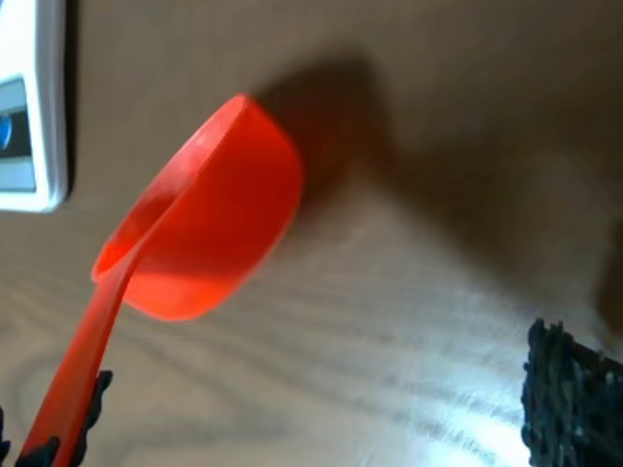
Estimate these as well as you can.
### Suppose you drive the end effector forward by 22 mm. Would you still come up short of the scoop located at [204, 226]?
yes

